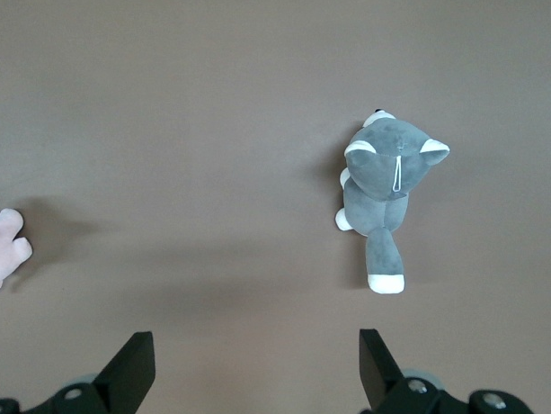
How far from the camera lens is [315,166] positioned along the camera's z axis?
610 mm

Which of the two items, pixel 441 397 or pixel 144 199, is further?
pixel 144 199

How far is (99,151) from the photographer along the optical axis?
1.993 ft

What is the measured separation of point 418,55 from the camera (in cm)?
59.7

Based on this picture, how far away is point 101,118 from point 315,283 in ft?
1.560

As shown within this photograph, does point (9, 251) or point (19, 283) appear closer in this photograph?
point (9, 251)

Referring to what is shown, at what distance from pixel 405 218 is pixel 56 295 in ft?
2.106

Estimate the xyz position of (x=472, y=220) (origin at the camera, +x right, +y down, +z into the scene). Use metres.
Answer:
(0.353, 0.025, 0.615)

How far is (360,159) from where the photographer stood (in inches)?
18.07

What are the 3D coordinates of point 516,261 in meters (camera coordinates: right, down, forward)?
(0.438, 0.099, 0.620)

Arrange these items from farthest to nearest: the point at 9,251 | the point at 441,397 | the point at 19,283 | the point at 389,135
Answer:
1. the point at 19,283
2. the point at 9,251
3. the point at 389,135
4. the point at 441,397

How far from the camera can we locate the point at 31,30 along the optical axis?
1.952ft

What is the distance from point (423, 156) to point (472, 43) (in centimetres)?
29.4

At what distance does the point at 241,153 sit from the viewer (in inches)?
23.93

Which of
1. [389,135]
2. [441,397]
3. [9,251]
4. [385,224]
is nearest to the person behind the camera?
[441,397]

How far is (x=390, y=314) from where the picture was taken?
0.627 metres

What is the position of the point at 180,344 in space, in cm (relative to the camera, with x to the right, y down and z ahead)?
(-17.3, 24.9, 63.1)

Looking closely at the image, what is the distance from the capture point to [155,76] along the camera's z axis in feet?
1.966

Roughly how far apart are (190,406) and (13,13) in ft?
2.476

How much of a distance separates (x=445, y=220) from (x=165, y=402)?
2.000 feet

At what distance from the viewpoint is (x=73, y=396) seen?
0.103m

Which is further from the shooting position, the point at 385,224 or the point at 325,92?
the point at 325,92
